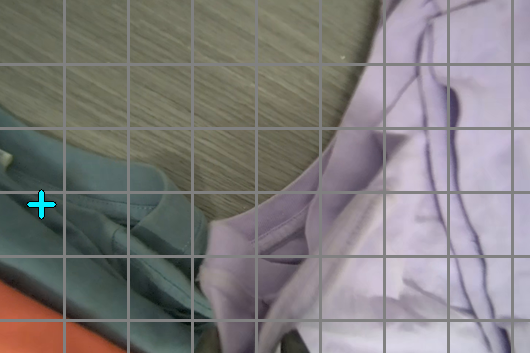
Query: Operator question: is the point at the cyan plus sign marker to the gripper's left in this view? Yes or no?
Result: yes
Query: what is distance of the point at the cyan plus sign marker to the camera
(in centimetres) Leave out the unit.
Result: 11.6
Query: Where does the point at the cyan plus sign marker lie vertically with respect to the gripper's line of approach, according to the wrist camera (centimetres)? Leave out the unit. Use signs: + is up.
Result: +3.5
